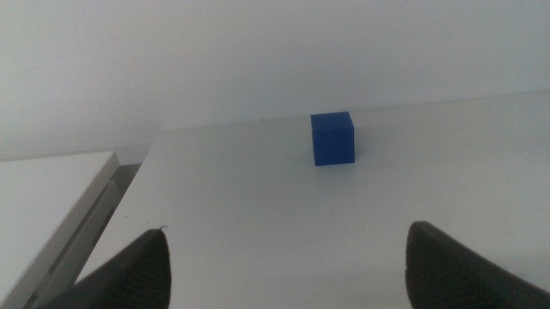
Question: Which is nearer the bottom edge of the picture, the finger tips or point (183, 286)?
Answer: point (183, 286)

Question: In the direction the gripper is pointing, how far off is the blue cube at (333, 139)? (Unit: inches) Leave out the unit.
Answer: 14.3

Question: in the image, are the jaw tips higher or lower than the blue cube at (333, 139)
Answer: lower

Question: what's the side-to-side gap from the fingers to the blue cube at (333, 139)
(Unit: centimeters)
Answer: right by 7.0

